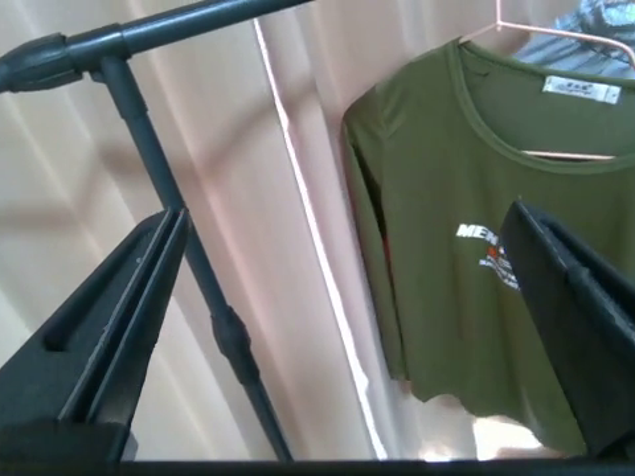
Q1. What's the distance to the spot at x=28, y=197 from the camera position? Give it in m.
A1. 0.498 metres, roughly.

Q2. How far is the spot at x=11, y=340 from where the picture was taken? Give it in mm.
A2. 540 millimetres from the camera.

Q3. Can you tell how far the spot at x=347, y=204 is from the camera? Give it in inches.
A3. About 23.4 inches from the camera.

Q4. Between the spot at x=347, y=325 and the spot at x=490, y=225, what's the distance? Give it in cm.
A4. It comes to 29.8 centimetres.

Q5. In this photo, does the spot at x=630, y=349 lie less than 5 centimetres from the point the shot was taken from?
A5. nope

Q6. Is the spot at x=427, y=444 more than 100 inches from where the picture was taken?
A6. nope

